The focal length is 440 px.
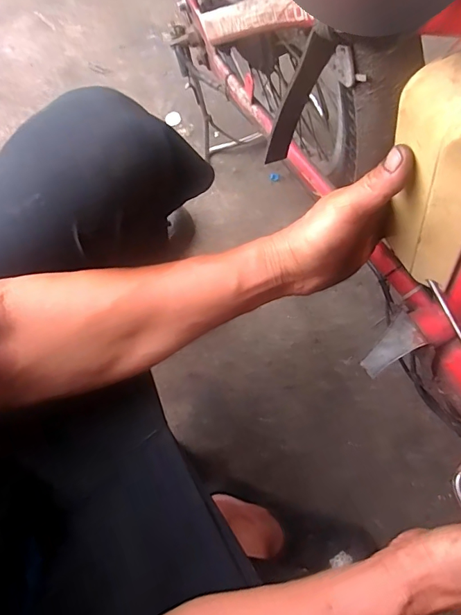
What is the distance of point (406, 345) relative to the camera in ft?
1.274

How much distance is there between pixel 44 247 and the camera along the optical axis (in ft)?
0.980

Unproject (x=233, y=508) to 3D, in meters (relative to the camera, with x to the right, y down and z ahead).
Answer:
(0.005, 0.246, 0.557)

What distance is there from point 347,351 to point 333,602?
0.439 metres

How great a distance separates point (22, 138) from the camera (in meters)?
0.293

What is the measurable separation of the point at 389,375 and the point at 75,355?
0.508 m

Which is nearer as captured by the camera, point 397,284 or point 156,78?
point 397,284

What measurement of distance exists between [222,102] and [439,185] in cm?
64.2

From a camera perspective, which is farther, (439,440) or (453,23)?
(439,440)

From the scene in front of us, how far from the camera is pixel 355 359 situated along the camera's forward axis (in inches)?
26.90

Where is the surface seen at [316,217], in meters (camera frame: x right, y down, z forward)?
(0.062, -0.065, 0.303)

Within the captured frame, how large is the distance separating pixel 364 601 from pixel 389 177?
266 millimetres

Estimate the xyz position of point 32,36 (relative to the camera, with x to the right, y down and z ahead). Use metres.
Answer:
(-0.404, -0.559, 0.902)

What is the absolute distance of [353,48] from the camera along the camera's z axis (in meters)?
0.286

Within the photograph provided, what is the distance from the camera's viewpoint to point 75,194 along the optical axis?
283mm

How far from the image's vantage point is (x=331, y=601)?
0.917ft

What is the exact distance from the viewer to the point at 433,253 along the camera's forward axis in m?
0.320

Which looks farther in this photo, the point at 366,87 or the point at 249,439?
the point at 249,439

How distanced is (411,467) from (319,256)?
17.11 inches

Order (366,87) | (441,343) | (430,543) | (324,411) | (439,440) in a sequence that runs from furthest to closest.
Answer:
(324,411) → (439,440) → (441,343) → (366,87) → (430,543)

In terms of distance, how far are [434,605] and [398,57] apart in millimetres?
357

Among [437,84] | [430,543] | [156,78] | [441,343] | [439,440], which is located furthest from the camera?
[156,78]

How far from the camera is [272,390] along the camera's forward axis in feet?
2.318
